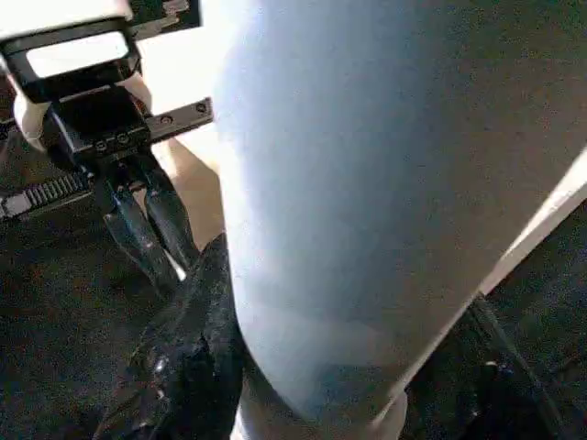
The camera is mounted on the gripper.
Q: Give me the direct distance from the spot at (331,426) to the leg at (367,182). Measure in centimetres.
A: 6.1 cm
Q: Work out which of the leg at (367,182) and the spot at (346,403) is closer to the camera.
A: The leg at (367,182)
Q: From the viewpoint of this shot, is the spot at (384,291) under 4.4 cm away? Return a boolean.
A: False
Q: So how far is the spot at (384,291) from the spot at (346,403)? Measure in centimetres.
A: 3.5 cm
